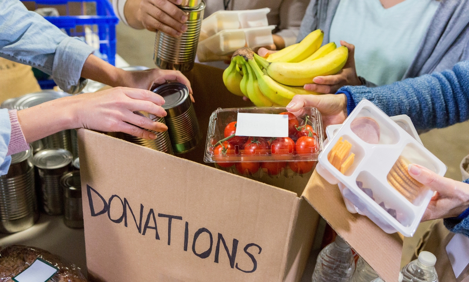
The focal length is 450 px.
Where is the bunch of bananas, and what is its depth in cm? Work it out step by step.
Pixel: (283, 70)
Edges: (226, 86), (348, 52)
Size in the image = sqrt((348 - 226)**2 + (86 - 52)**2) = 127 px
True size ~ 22.2 cm
Distance from the camera = focal length * true size / size in the image = 450 * 22.2 / 127 = 78.7 cm
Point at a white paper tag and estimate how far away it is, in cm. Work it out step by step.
Pixel: (262, 125)
Edges: (236, 124), (288, 126)
Size in the image = sqrt((288 - 236)**2 + (126 - 124)**2) = 52 px
True size ~ 7.6 cm
Distance from the camera = focal length * true size / size in the image = 450 * 7.6 / 52 = 65.8 cm
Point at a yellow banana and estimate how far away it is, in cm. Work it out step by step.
Pixel: (306, 68)
Edges: (270, 76), (346, 59)
Size in the image = sqrt((346 - 270)**2 + (76 - 59)**2) = 78 px
True size ~ 13.5 cm
Distance from the camera = focal length * true size / size in the image = 450 * 13.5 / 78 = 77.9 cm
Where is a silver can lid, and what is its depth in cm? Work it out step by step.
Pixel: (37, 98)
Edges: (13, 105), (69, 94)
Size in the image = sqrt((69 - 13)**2 + (105 - 94)**2) = 57 px
True size ~ 11.0 cm
Distance from the camera = focal length * true size / size in the image = 450 * 11.0 / 57 = 86.8 cm
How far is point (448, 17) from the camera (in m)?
0.834
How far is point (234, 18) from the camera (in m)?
0.876
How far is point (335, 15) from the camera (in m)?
0.990
